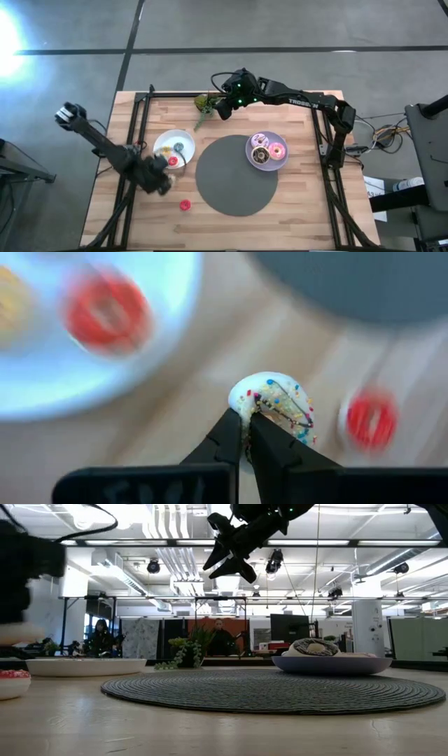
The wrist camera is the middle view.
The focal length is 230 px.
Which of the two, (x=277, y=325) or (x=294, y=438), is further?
(x=277, y=325)

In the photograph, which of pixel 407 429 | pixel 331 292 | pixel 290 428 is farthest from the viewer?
pixel 407 429

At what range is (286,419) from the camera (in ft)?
0.346

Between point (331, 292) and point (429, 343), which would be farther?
point (429, 343)

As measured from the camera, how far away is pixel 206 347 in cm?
16.8

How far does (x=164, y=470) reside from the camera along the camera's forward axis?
35mm

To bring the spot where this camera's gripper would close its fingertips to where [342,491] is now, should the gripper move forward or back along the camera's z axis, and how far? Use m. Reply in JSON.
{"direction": "back", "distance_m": 0.072}

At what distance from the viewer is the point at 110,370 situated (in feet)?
0.430

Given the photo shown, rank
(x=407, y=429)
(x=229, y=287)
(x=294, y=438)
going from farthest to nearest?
1. (x=407, y=429)
2. (x=229, y=287)
3. (x=294, y=438)

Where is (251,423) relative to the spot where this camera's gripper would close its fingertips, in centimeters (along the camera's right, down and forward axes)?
(0.0, -0.1, -1.9)

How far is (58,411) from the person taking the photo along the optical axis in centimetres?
13.7

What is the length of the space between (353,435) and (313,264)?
16.2cm

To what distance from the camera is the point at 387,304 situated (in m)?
0.231

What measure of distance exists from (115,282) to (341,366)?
0.194 metres

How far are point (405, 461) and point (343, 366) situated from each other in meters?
0.130

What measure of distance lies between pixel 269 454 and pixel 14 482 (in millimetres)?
152

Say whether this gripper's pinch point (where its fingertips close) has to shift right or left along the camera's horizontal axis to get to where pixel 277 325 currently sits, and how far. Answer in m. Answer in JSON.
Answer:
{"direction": "right", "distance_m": 0.032}

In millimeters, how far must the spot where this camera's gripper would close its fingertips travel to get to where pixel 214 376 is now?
67

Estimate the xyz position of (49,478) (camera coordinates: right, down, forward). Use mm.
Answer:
(-106, 60, 135)

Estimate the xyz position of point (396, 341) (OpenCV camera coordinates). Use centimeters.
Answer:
(17.9, -4.0, 23.5)

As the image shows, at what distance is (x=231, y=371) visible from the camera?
0.174 meters

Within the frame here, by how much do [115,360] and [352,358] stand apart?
0.202 metres

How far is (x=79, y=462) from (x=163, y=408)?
0.198 ft

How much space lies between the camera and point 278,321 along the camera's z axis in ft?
0.619

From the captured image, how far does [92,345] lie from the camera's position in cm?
12.7

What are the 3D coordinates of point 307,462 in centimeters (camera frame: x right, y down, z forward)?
(2.2, 2.2, 6.0)

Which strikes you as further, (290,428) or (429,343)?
(429,343)
